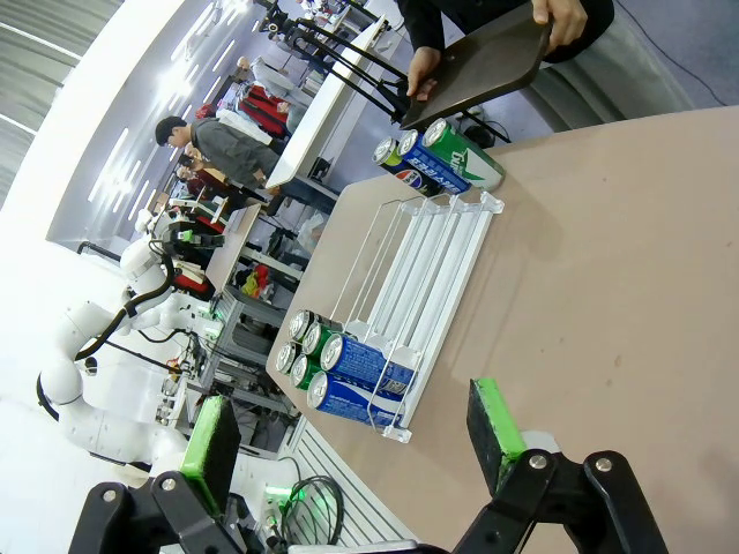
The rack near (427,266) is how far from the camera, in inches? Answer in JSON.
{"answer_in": 27.1}
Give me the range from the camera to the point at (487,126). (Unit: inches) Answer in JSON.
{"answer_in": 82.7}
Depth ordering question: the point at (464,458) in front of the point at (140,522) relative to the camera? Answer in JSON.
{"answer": false}
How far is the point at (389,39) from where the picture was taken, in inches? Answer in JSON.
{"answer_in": 129.9}
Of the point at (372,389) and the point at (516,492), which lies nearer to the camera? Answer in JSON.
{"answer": "point at (516,492)"}
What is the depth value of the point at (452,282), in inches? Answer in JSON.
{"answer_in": 24.4}
